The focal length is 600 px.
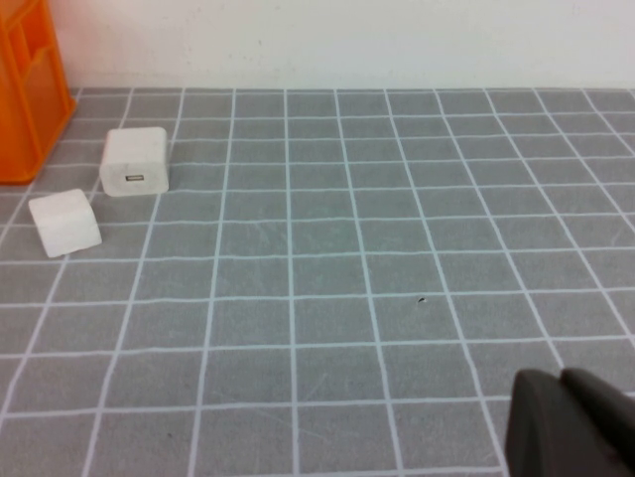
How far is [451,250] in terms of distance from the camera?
1.490 ft

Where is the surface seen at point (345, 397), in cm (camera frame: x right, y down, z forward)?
(1.8, 8.5, 34.9)

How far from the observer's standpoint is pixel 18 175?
487mm

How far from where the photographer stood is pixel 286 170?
1.741 ft

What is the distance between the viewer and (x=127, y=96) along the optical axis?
61.9 cm

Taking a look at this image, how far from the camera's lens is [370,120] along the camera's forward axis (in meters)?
0.605

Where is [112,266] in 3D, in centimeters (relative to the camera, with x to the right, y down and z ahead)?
(-14.2, 1.1, 42.5)

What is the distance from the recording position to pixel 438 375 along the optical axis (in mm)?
365

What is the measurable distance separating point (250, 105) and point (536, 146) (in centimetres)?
28.4

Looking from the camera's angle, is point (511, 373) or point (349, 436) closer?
point (349, 436)

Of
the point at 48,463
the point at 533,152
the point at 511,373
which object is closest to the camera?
the point at 48,463

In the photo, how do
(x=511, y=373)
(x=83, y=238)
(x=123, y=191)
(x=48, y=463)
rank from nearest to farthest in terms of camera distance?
(x=48, y=463) → (x=511, y=373) → (x=83, y=238) → (x=123, y=191)

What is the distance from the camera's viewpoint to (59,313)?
0.389m

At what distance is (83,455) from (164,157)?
0.814 ft

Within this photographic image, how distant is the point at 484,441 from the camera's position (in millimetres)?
334

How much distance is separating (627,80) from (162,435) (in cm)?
63.5

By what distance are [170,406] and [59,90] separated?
34.4 centimetres

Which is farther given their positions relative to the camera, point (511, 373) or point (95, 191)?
point (95, 191)

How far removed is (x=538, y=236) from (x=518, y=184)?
0.237 ft

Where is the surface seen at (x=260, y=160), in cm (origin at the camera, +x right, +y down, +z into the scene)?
(-4.9, -8.2, 54.1)

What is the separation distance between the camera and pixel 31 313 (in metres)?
0.388

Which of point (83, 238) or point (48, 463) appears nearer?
point (48, 463)
